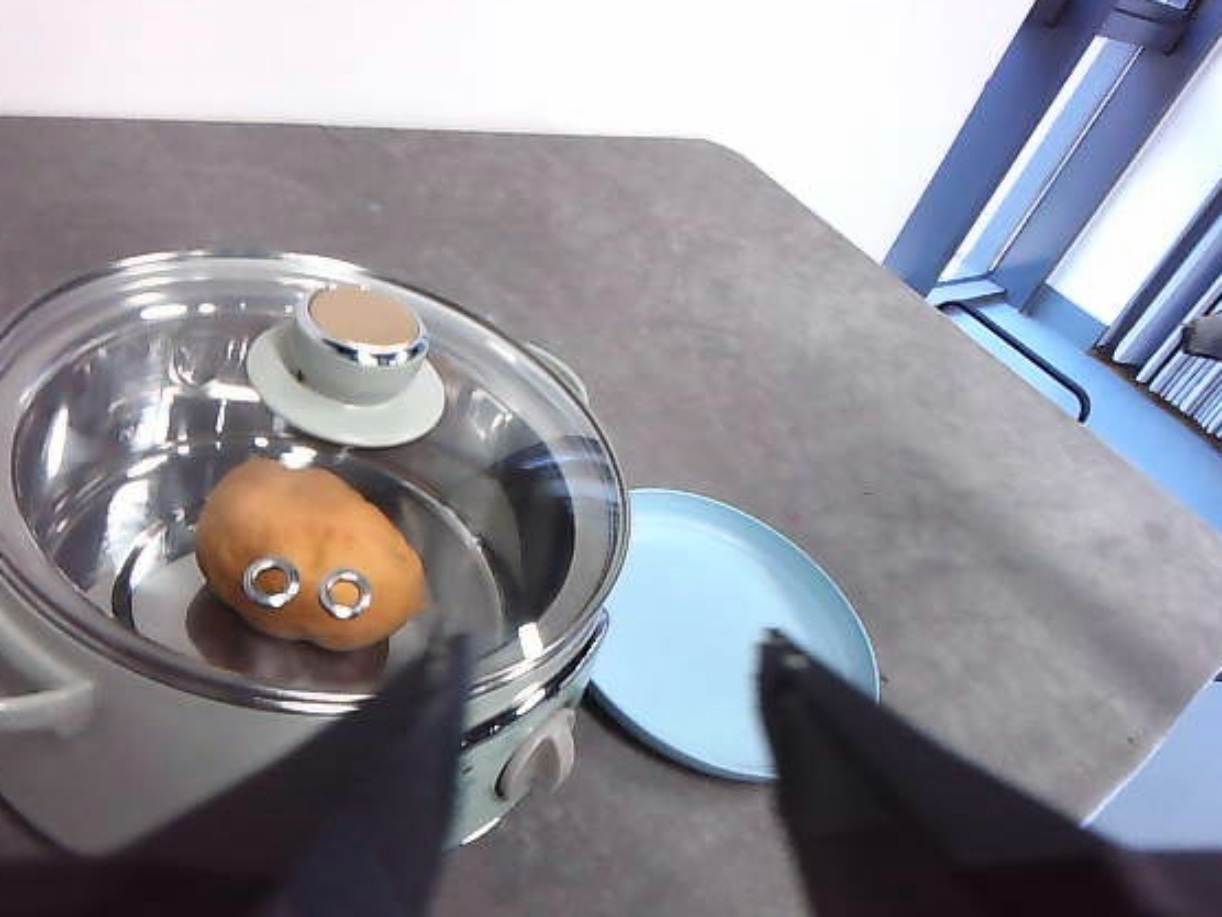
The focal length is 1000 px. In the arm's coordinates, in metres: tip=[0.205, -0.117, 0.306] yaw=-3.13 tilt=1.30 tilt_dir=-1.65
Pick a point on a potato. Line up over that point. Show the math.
Potato: pixel (310, 557)
Where the gripper would land: below the image
Error right in the image ~ -0.059 m
Error up in the image ~ 0.202 m
Image right, in the arm's axes = (cos(yaw), sin(yaw)) = (cos(-3.13), sin(-3.13)) = (-1.000, -0.012)
Image up, in the arm's axes = (-sin(yaw), cos(yaw)) = (0.012, -1.000)
Move = error right * image right + error up * image up = -0.059 * (-1.000, -0.012) + 0.202 * (0.012, -1.000) = (0.061, -0.201) m
Target = tip + move = (0.205, -0.117) + (0.061, -0.201) = (0.266, -0.318) m
Distance to move = sqrt(0.061**2 + (-0.201)**2) = 0.210 m
Lined up before moving (within 0.02 m)? 0.210 >= 0.02, so no
